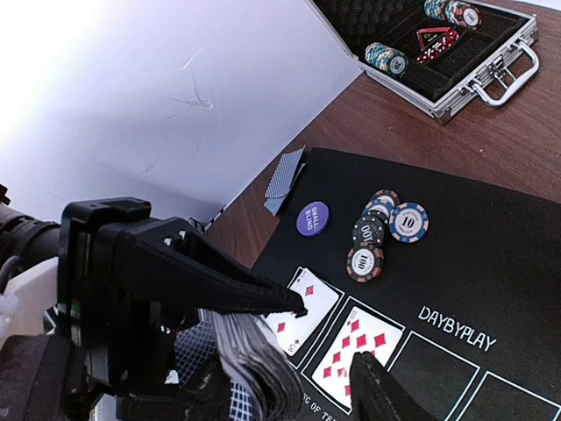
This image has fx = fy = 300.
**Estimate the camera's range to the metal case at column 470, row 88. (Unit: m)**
0.265 metres

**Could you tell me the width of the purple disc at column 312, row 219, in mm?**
47 millimetres

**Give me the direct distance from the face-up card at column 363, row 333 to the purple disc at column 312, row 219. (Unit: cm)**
15.7 centimetres

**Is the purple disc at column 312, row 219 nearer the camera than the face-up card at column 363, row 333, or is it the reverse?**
The face-up card

